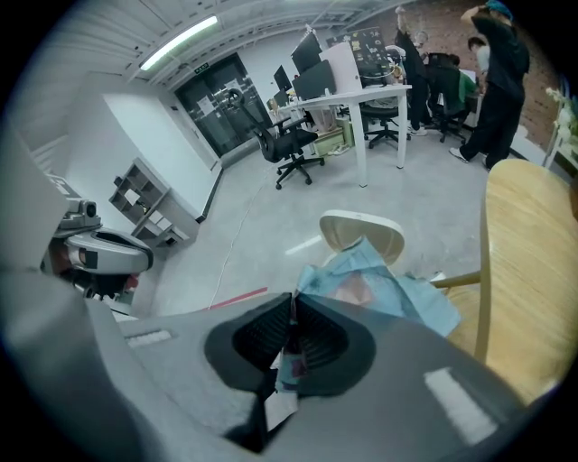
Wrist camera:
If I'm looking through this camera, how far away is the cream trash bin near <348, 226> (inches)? From the lens, the cream trash bin near <348, 226> is about 10.2 in away.
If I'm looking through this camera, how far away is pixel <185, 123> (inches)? From the lens, pixel <185, 123> is about 90.6 in away.
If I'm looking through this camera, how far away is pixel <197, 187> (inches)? From the lens, pixel <197, 187> is about 81.4 in away.
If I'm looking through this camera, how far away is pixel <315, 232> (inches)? From the lens, pixel <315, 232> is about 40.1 in away.
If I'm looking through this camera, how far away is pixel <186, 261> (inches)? From the lens, pixel <186, 261> is about 58.1 in away.
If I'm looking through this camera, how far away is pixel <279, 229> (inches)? From the lens, pixel <279, 229> is about 46.5 in away.
